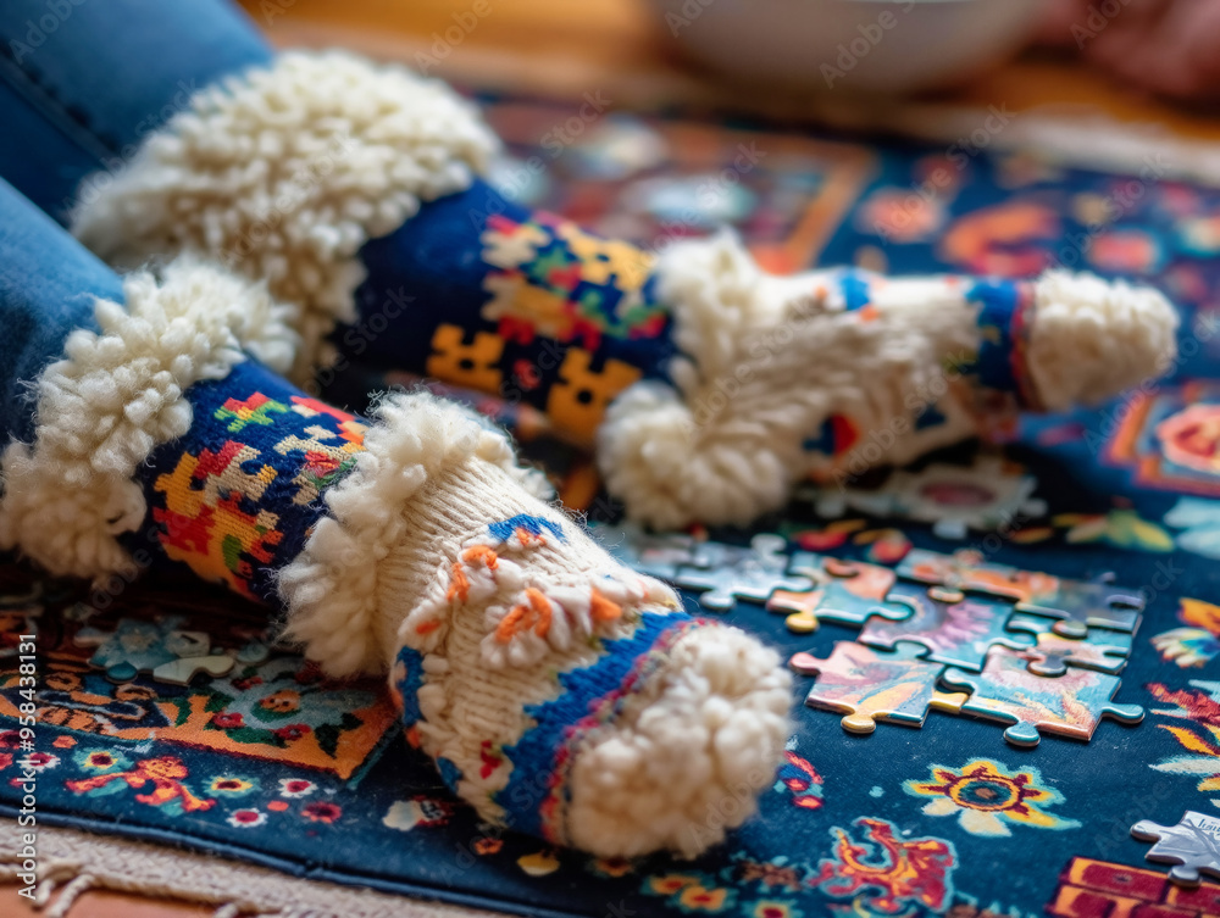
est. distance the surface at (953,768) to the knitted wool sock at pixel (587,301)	0.237m
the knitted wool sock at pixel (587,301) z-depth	0.754m
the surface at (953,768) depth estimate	0.646m
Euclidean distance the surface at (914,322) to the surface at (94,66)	0.338m
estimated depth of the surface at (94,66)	0.735m
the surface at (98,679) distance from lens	0.679m
